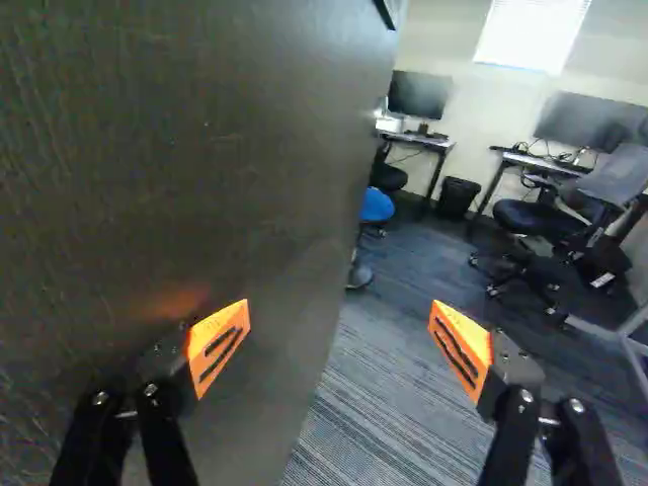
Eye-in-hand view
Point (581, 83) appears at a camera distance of 185.1 cm.
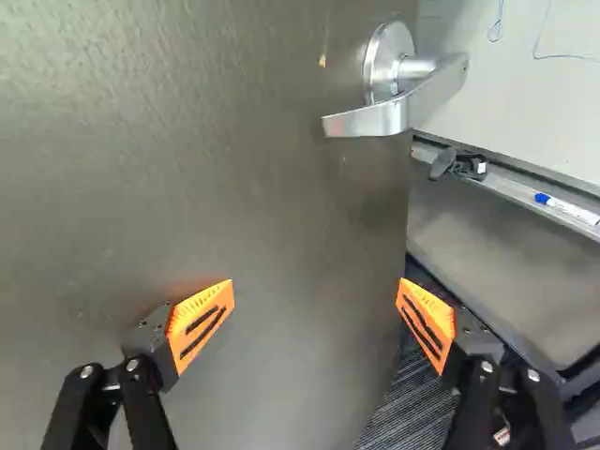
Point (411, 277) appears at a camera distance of 117.6 cm.
